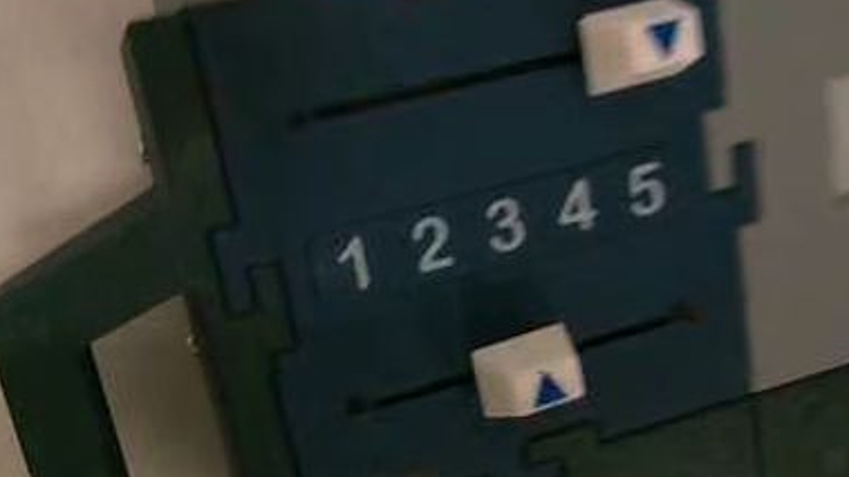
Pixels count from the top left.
Question: What gripper opening do I need for the twin top slider at (641, 41)?
Answer: 2.0cm.

Question: Can I get the width of the bottom slider at (529, 372)?
Answer: 1.9cm.

Question: What is the distance between the camera and the bottom slider at (529, 372)?
Answer: 17.6cm.

